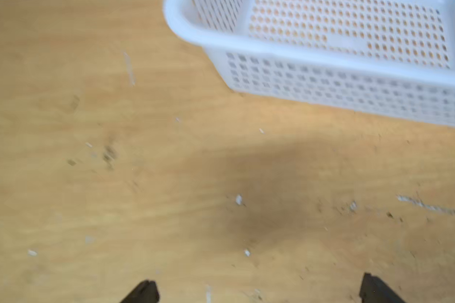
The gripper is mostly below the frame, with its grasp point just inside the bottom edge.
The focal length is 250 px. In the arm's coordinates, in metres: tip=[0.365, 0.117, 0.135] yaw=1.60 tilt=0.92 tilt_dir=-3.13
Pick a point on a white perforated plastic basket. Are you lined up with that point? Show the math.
White perforated plastic basket: at (442, 30)
Spot straight below the gripper: (249, 287)
Gap right in the image ≈ 0.254 m
Gap up in the image ≈ 0.286 m
Image right, in the arm's axes = (cos(yaw), sin(yaw)) = (cos(1.60), sin(1.60)) = (-0.029, 1.000)
Image up, in the arm's axes = (-sin(yaw), cos(yaw)) = (-1.000, -0.029)
Move = gap right × image right + gap up × image up = 0.254 × (-0.029, 1.000) + 0.286 × (-1.000, -0.029) = (-0.293, 0.246) m
Target = tip + move = (0.365, 0.117) + (-0.293, 0.246) = (0.072, 0.363) m
Length of the move = √((-0.293)² + 0.246²) = 0.383 m
Lined up (within 0.02 m)? 0.383 ≥ 0.02, so no
